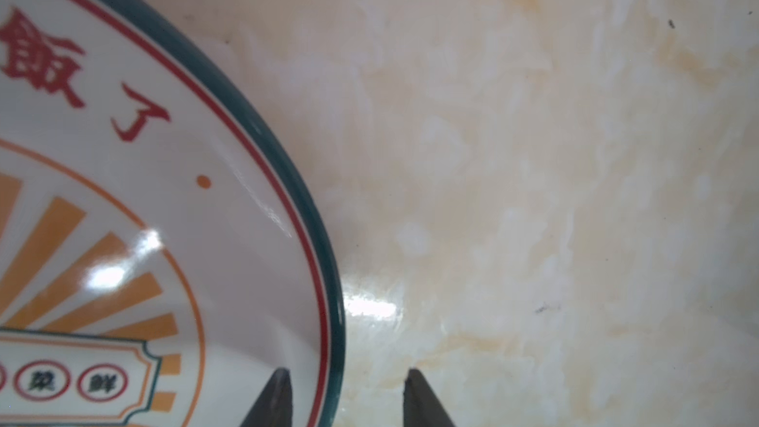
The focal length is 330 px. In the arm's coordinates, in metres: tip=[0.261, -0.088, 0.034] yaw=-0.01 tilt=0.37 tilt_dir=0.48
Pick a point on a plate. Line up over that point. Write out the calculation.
Plate: pixel (113, 262)
Spot straight below the gripper: (325, 348)
Gap right in the picture ≈ -0.056 m
Gap up in the picture ≈ 0.037 m
Picture right, in the arm's axes = (cos(yaw), sin(yaw)) = (cos(-0.01), sin(-0.01)) = (1.000, -0.010)
Picture up, in the arm's axes = (-sin(yaw), cos(yaw)) = (0.010, 1.000)
Move = gap right · picture right + gap up · picture up = -0.056 · (1.000, -0.010) + 0.037 · (0.010, 1.000) = (-0.056, 0.038) m
Goal = tip + move = (0.261, -0.088) + (-0.056, 0.038) = (0.205, -0.050) m
Distance to move = √((-0.056)² + 0.038²) = 0.068 m
Lined up before the move (within 0.02 m)? 0.068 ≥ 0.02, so no
